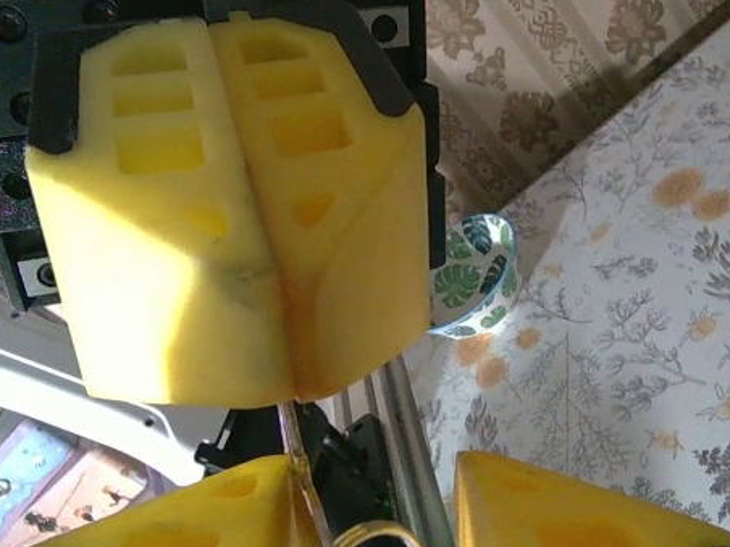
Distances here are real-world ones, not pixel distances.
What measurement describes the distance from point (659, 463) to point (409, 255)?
13.16 inches

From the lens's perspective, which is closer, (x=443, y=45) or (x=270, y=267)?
(x=270, y=267)

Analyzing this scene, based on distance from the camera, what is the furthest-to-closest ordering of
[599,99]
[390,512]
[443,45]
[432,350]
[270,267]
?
1. [599,99]
2. [443,45]
3. [432,350]
4. [390,512]
5. [270,267]

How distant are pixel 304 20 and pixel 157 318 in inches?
2.31

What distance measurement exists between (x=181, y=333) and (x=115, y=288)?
1.0cm

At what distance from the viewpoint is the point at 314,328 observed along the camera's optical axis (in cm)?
6.6

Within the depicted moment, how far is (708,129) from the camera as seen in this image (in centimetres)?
49.6

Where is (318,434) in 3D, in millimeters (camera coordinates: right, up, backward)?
(-33, -116, -462)

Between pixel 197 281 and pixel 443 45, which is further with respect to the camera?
pixel 443 45

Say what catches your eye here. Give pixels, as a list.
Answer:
- key (302,504)

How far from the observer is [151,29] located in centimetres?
9.7

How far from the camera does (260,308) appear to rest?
6.3cm

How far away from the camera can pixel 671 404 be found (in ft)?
1.223

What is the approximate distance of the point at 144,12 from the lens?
11.5 cm

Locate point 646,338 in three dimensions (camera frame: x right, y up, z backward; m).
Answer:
(0.186, -0.042, -0.415)

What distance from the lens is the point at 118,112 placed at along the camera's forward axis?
8.4cm

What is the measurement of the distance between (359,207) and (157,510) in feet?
0.138

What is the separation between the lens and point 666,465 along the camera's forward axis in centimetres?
35.2
